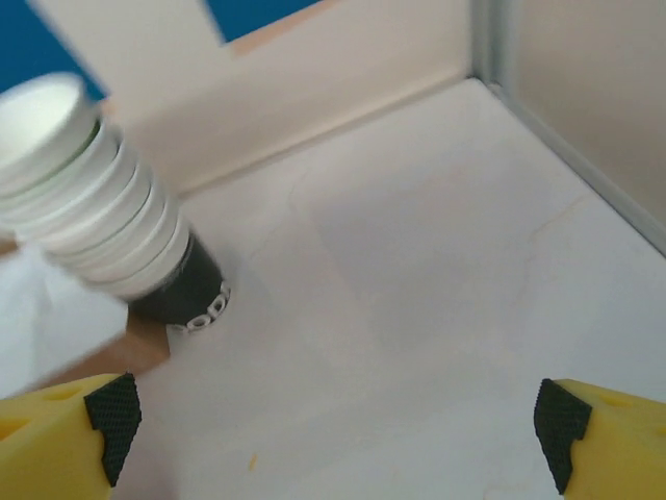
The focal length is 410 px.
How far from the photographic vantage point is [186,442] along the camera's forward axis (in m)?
0.310

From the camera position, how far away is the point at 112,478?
0.086m

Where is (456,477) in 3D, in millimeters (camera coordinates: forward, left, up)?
(248, -77, -139)

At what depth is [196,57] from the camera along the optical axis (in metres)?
0.400

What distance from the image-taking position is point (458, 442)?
25.9 centimetres

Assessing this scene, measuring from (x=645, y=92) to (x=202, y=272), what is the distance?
36.4 centimetres

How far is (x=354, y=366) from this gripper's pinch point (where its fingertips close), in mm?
221

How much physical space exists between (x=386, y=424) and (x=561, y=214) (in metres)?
0.218

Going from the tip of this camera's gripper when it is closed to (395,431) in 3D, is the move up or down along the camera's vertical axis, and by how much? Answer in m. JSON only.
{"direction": "down", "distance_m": 0.088}

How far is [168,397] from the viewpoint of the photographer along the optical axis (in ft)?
1.106

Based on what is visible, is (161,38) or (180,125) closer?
(161,38)

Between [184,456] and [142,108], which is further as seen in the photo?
[142,108]

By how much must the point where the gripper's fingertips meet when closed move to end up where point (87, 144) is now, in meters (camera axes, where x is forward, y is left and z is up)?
(0.125, 0.133, 0.091)

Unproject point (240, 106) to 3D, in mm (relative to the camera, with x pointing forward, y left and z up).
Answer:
(451, 100, 158)

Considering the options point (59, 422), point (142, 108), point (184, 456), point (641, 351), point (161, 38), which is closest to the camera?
point (59, 422)

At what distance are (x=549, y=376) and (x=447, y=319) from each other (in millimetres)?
76

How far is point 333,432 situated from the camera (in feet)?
0.932

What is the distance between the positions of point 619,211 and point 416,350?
20.0cm

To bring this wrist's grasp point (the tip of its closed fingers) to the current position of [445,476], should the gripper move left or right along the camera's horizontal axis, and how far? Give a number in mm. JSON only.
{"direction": "right", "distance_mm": 70}

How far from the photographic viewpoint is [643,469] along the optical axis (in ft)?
0.208

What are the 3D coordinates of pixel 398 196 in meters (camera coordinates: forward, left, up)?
(0.393, -0.064, 0.051)

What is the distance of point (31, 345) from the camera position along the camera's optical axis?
0.353 metres

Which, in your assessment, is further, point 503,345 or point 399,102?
point 399,102

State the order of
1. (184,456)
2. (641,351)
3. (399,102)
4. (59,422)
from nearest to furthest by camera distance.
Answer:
(59,422) → (641,351) → (184,456) → (399,102)

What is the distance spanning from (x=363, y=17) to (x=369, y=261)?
0.257 meters

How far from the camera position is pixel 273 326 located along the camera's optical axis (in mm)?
348

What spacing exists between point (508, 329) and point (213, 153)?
37.0 cm
